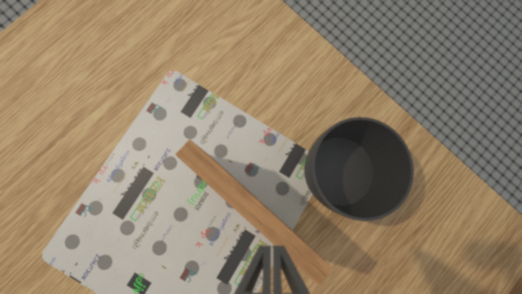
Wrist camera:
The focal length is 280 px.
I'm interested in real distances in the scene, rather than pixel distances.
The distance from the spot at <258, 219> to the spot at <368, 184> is 22.1 cm.
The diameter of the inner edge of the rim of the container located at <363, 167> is 11.7 cm.
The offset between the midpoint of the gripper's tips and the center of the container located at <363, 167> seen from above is 13.7 cm.
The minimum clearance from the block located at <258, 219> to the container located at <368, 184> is 4.9 cm.
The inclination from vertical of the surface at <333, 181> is 90 degrees.
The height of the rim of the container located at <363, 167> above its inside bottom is 8.3 cm.
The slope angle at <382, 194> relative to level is 84 degrees.
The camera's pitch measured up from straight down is 8 degrees.
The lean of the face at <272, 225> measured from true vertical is 90 degrees.
